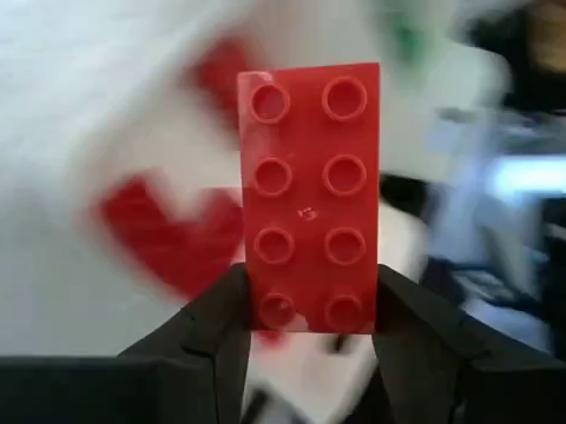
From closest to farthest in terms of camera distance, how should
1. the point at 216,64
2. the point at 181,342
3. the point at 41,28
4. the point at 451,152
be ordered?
the point at 181,342 < the point at 41,28 < the point at 216,64 < the point at 451,152

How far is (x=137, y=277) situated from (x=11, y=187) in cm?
7.5

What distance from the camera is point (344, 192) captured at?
0.086 m

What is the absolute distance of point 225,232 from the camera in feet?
0.719

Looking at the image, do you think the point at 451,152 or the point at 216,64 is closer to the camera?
the point at 216,64

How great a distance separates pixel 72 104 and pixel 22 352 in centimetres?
11.8

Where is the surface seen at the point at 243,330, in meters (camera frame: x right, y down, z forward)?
(-0.009, 0.026, 0.084)

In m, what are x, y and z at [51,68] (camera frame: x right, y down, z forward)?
(-0.104, -0.064, 0.165)

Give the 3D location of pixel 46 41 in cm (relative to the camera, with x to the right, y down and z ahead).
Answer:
(-10.5, -7.5, 16.2)

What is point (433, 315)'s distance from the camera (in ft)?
0.242

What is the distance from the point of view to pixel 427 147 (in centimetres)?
36.6

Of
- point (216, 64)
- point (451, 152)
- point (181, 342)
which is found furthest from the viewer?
point (451, 152)

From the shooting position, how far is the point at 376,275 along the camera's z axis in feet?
0.305

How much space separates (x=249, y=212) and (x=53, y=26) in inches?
5.71

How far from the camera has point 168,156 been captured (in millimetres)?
208

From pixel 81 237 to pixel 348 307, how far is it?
0.145m

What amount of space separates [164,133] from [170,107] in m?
0.015

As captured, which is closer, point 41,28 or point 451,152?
point 41,28

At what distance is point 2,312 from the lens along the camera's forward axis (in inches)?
6.33

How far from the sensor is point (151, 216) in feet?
0.617

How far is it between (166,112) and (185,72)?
2.6 cm

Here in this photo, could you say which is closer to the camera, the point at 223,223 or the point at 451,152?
the point at 223,223

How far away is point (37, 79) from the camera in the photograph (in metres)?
0.161
